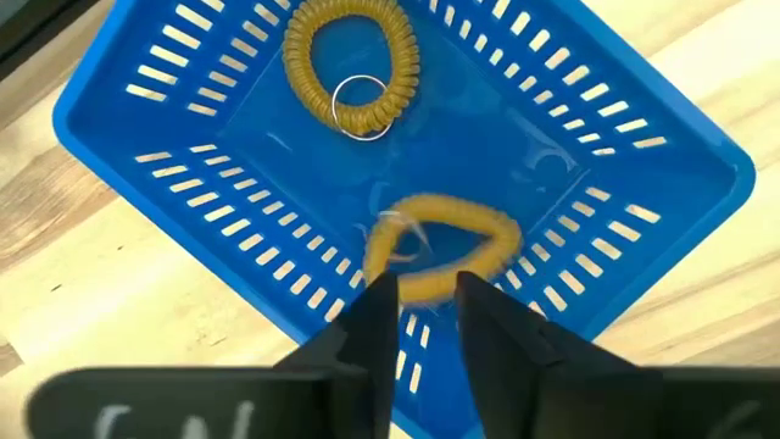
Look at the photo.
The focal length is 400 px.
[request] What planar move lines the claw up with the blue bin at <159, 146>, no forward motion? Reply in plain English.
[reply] Shift it 88 mm to the left and 35 mm up.
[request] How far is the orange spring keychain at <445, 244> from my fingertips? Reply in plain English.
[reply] 52 mm.
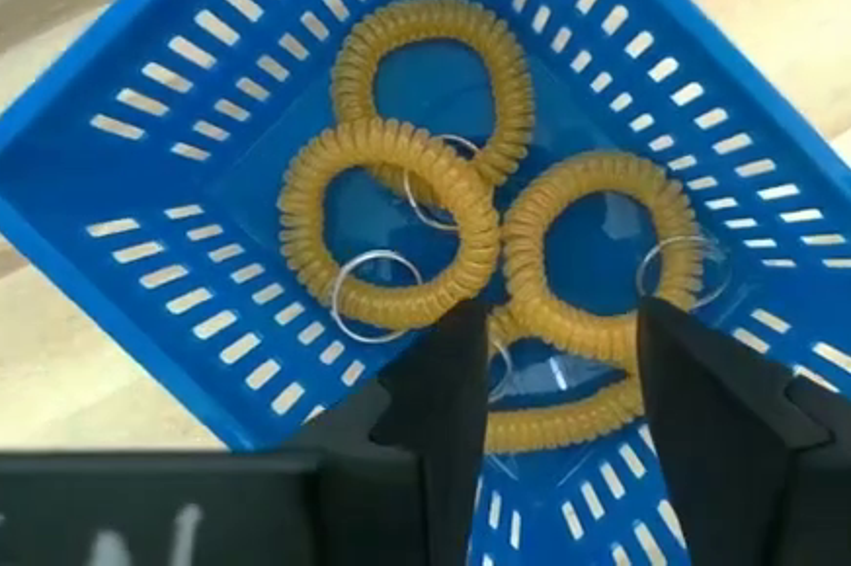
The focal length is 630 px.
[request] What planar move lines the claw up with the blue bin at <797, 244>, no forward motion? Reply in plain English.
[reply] Shift it 54 mm to the right and 3 mm up.
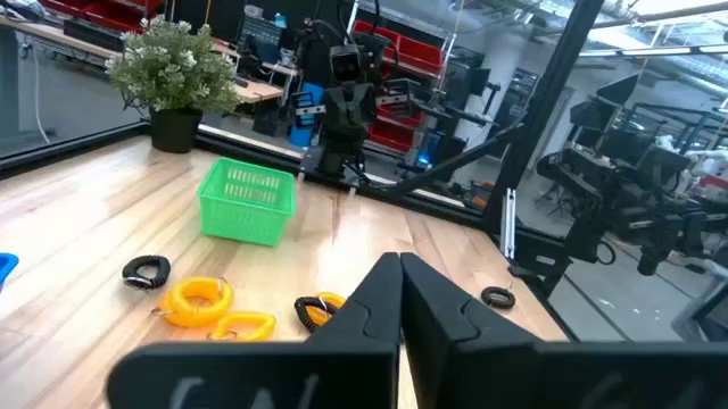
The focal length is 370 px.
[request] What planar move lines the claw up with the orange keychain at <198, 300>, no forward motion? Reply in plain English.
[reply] Shift it 166 mm to the left and 140 mm down.
